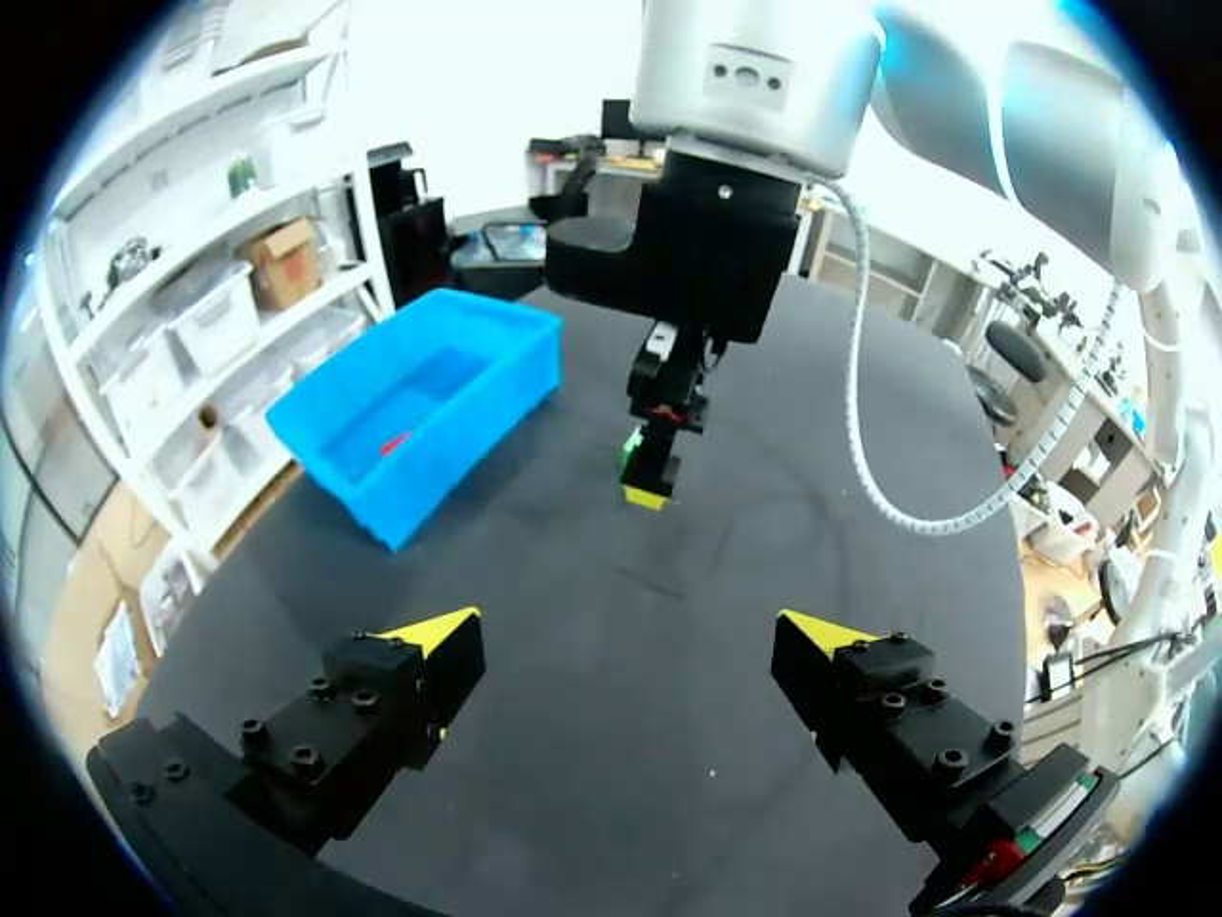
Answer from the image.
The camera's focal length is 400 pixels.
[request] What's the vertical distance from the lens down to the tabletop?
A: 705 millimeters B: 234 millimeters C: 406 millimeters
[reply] B
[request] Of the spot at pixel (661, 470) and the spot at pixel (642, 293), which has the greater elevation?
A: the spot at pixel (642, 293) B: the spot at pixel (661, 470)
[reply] A
